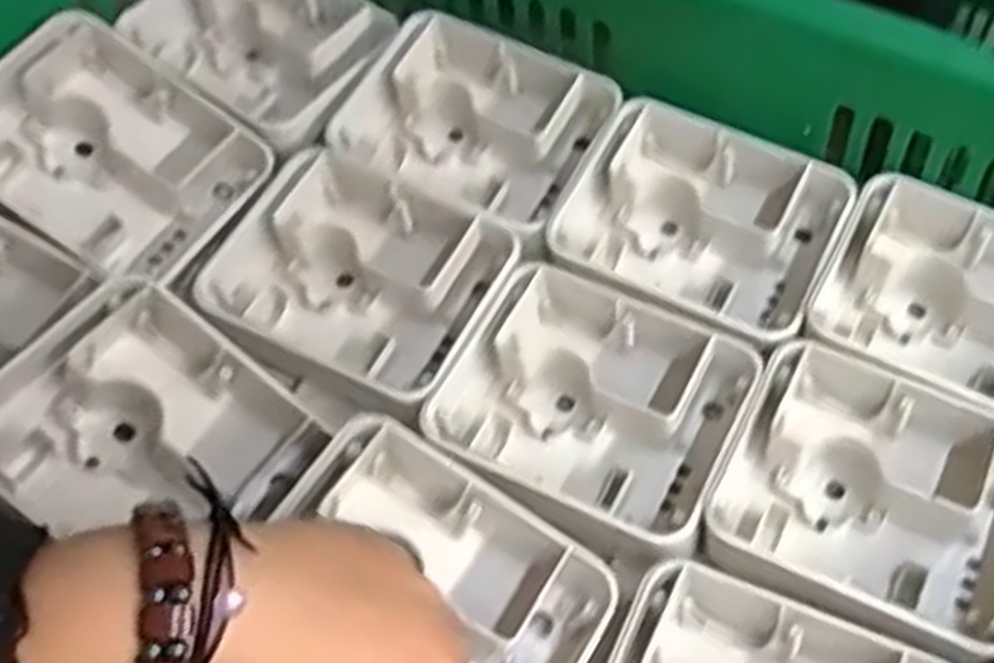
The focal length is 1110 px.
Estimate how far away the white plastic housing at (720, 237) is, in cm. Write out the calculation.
Edge pixels: (578, 168), (820, 269)
True span: about 13.1 cm
Span in pixels = sqrt((820 - 578)^2 + (269 - 168)^2) = 262 px
Distance = focal length * true span / span in pixels = 1110 * 13.1 / 262 = 55.5 cm
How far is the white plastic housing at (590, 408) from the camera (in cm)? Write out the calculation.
Edge pixels: (454, 358), (716, 464)
True span: about 12.8 cm
Span in pixels = sqrt((716 - 454)^2 + (464 - 358)^2) = 283 px
Distance = focal length * true span / span in pixels = 1110 * 12.8 / 283 = 50.2 cm
